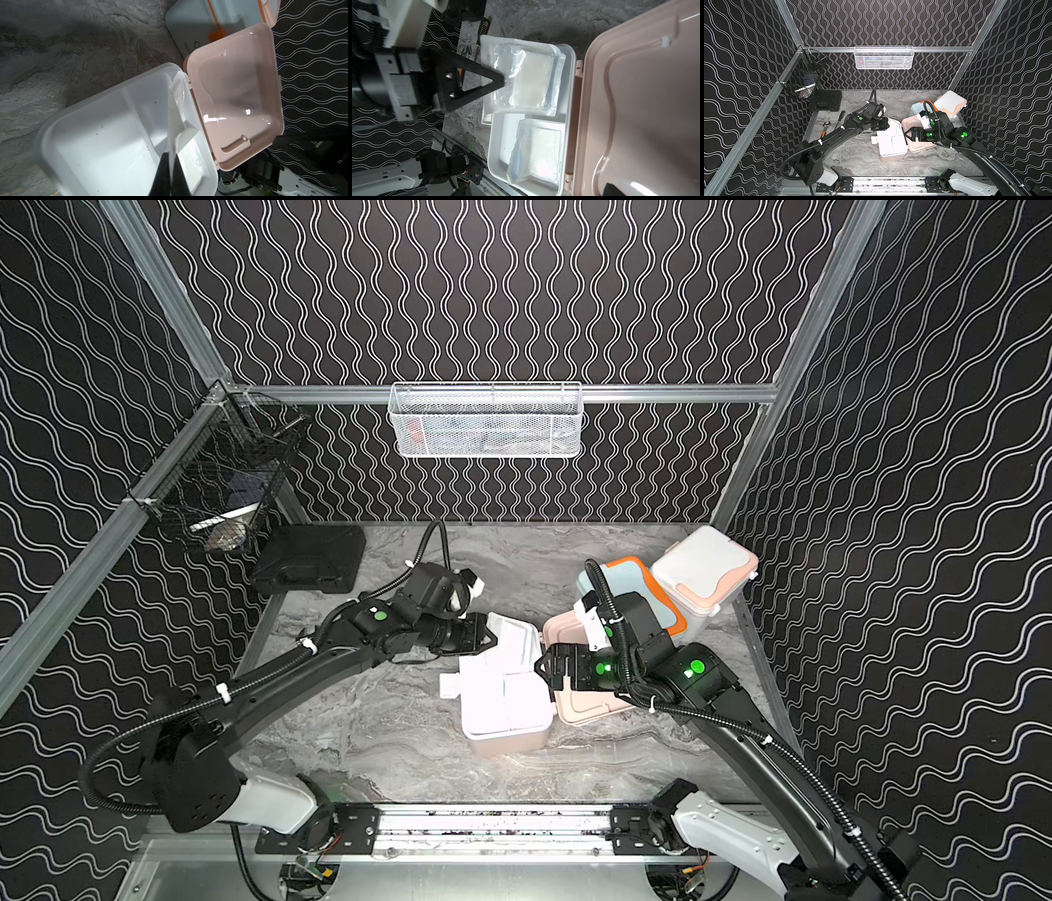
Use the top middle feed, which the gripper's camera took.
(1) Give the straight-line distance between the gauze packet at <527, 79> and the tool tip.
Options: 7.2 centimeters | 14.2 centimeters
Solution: 14.2 centimeters
